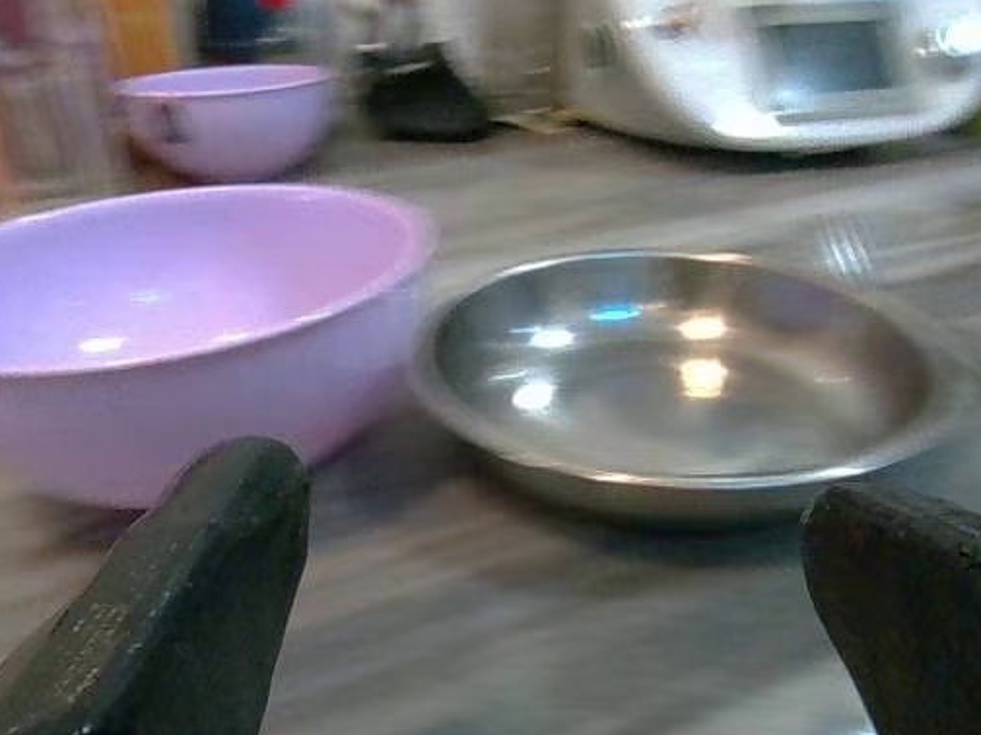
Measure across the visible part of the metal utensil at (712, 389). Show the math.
True span ≈ 14.0 cm
Edges: (416, 377), (956, 399)
Span in the image = sqrt((956 - 416)^2 + (399 - 377)^2) = 540 px
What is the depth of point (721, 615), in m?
0.17
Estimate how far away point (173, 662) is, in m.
0.06
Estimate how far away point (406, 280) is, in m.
0.19
